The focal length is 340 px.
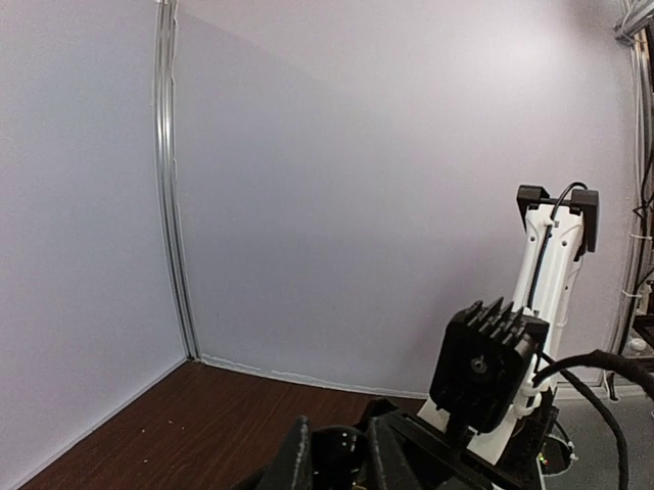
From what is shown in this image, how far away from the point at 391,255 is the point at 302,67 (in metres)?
0.417

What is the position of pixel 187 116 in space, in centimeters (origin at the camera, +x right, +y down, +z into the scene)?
(-35.3, -33.1, 72.3)

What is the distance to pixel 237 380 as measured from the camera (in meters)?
0.727

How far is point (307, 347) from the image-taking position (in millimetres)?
756

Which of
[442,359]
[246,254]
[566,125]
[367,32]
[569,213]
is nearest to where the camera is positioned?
[442,359]

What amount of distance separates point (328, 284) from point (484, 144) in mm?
410

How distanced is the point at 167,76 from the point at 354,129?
504mm

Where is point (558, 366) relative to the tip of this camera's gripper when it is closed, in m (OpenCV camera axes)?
(0.091, -0.007, 0.024)

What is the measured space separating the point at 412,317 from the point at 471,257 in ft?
0.549

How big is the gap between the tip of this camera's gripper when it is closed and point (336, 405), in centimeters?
59.1

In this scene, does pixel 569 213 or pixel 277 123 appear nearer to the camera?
pixel 569 213

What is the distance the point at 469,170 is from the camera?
57.3cm

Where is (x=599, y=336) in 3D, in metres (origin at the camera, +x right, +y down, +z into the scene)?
(0.541, 0.165, 0.551)

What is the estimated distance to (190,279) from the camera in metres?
0.819

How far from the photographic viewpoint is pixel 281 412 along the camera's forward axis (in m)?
0.613

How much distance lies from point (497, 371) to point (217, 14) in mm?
879

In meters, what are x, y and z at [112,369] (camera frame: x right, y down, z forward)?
(-0.482, 0.245, 0.609)

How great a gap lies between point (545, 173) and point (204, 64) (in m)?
0.760

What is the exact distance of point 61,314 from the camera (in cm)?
50.0

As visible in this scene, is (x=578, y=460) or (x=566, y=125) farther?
(x=566, y=125)

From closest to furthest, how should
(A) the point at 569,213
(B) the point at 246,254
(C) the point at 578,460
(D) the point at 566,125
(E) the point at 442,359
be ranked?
(E) the point at 442,359 < (A) the point at 569,213 < (C) the point at 578,460 < (D) the point at 566,125 < (B) the point at 246,254

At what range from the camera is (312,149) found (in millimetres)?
652

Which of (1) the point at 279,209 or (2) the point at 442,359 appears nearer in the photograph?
(2) the point at 442,359

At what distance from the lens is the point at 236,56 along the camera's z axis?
2.149ft

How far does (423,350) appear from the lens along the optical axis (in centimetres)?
67.4

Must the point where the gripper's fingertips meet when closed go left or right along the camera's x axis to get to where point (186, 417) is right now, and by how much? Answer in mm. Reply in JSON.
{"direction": "left", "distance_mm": 297}

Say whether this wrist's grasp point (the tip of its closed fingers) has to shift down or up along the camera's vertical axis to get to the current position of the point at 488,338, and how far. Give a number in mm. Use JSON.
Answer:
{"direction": "up", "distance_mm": 23}
